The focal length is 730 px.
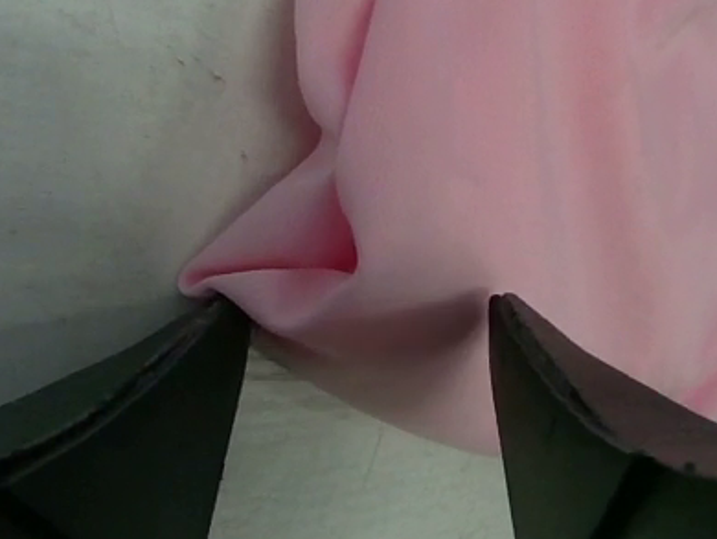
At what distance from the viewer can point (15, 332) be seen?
126 mm

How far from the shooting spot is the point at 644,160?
20.7cm

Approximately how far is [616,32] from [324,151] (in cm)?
9.3

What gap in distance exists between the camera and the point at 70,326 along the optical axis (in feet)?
0.433

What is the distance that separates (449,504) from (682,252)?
111 millimetres

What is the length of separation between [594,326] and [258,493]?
10.6 cm

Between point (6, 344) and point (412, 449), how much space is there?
0.109 metres

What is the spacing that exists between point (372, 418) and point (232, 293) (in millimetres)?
61

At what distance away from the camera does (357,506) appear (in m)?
0.188

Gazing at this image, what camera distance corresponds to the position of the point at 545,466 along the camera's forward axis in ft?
0.318

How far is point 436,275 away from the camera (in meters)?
0.147

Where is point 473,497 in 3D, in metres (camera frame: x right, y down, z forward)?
(0.035, 0.068, 0.220)

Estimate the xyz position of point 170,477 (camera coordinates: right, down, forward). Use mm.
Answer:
(-27, 30, 106)

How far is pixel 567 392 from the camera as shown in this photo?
3.58 inches

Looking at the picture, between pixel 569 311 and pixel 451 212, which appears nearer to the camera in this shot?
pixel 451 212

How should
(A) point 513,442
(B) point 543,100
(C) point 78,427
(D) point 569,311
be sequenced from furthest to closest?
(D) point 569,311 > (B) point 543,100 > (A) point 513,442 > (C) point 78,427

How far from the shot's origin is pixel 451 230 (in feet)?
0.483

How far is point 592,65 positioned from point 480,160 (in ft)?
0.191

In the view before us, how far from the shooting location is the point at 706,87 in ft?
0.759

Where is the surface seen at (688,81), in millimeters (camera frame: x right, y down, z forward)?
(106, -60, 223)

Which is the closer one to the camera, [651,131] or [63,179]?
[63,179]

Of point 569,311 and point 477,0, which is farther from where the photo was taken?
point 569,311

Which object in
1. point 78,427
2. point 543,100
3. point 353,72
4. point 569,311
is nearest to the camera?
point 78,427
